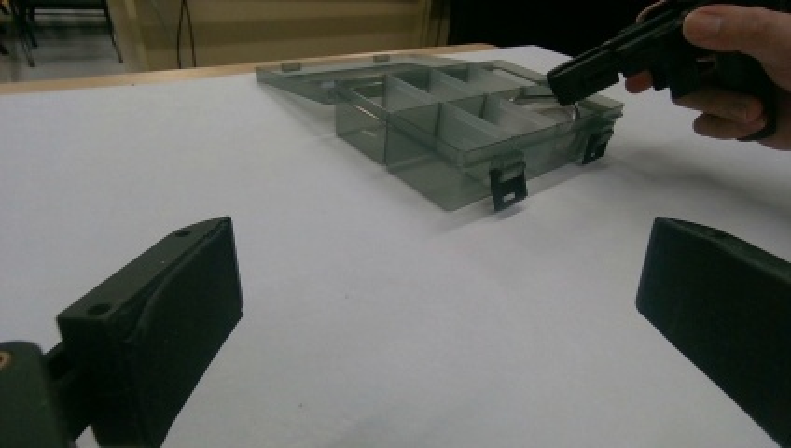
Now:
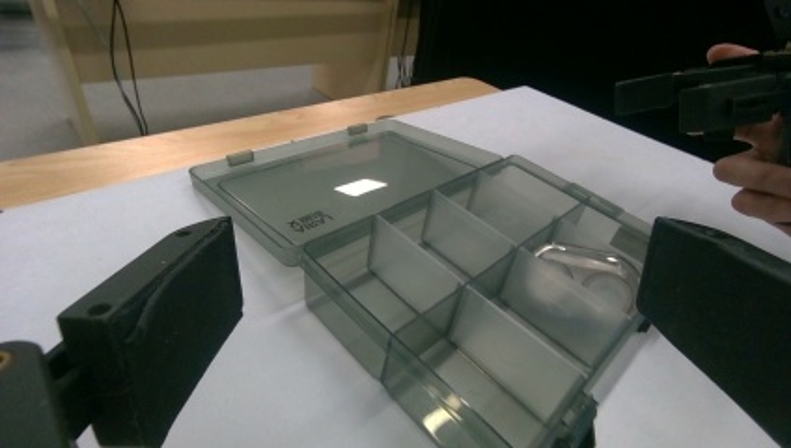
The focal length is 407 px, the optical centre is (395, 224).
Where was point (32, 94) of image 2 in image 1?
hidden
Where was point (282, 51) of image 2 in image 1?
[323, 48]
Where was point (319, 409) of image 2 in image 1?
[342, 173]
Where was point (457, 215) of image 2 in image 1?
[447, 83]
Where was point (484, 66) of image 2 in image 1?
hidden
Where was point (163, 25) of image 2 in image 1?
[221, 24]
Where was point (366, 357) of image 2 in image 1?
[375, 149]
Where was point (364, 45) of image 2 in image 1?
[399, 44]
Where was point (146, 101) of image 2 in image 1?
hidden
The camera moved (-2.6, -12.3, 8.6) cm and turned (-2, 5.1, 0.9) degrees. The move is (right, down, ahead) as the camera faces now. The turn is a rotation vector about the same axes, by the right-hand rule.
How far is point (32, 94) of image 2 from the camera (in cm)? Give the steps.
Same point in image 1: hidden, so can't triangulate
Depth by eye ≈ 179.4 cm
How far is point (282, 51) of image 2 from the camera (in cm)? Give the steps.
Same point in image 1: (323, 48)
Lens distortion: small
With the camera's turn undone = (323, 48) rotated by (2, -5.1, -0.9) degrees = (280, 29)
Parallax in y = 29 - 51 = -22 px
Pixels from centre = 29 - 224 = -195 px
Depth = (focal length · move down - pixels from centre · move ahead) / parallax = (407 · (-12.3) - (-195) · 8.6) / (-22) = (-5006.1 - (-1677)) / (-22) = -3329.1 / (-22) = 151.3 cm
